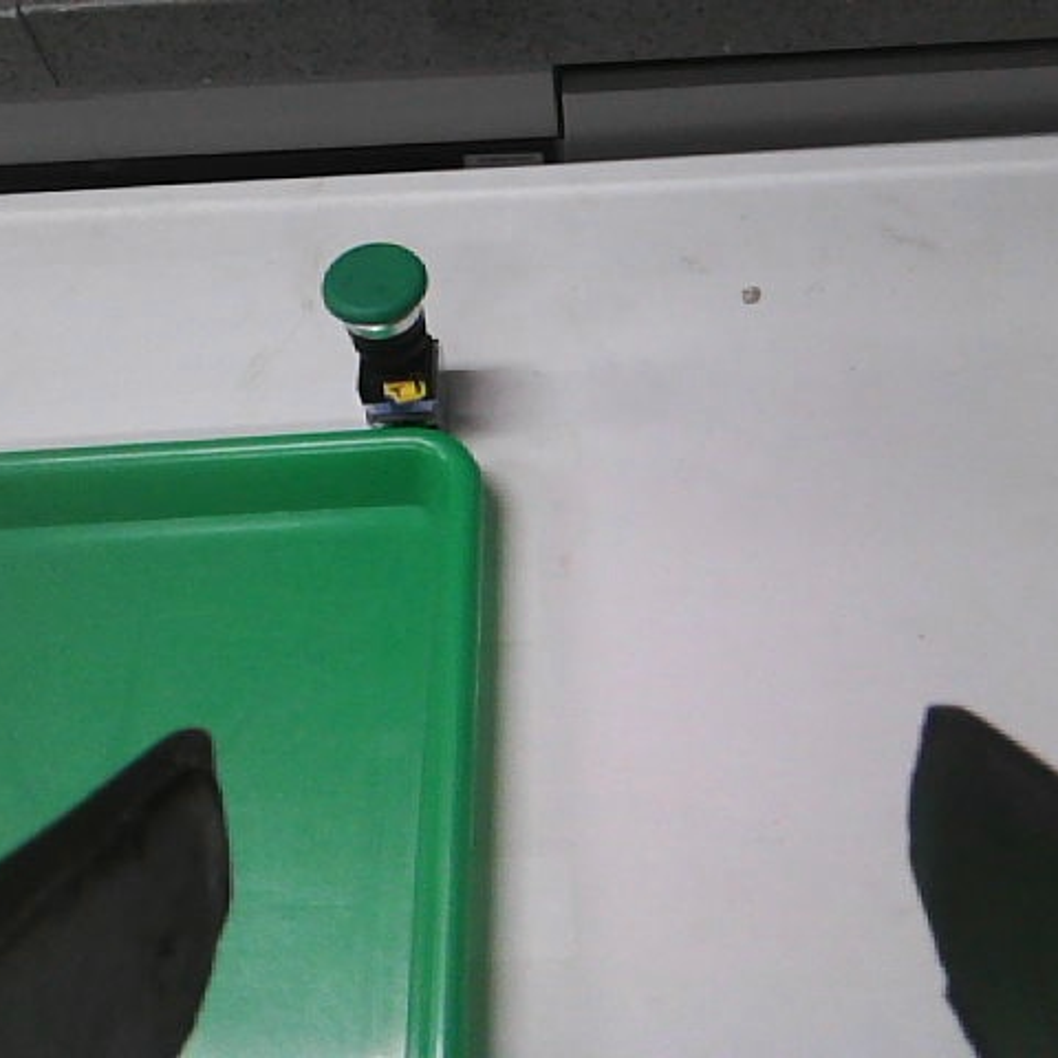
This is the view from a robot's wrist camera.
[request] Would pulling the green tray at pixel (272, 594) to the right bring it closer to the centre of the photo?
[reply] yes
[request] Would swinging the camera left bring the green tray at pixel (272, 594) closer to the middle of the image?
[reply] yes
